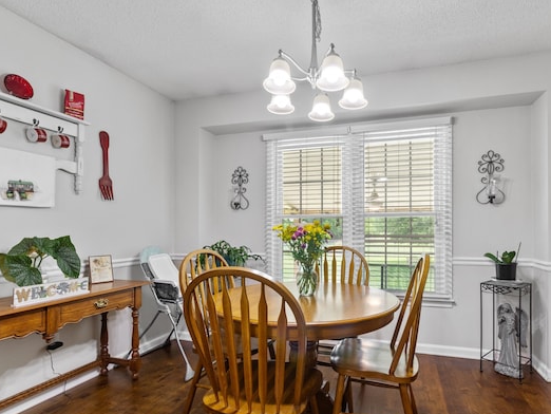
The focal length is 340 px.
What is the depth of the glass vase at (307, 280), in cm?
202.7
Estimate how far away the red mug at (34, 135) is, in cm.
231.4
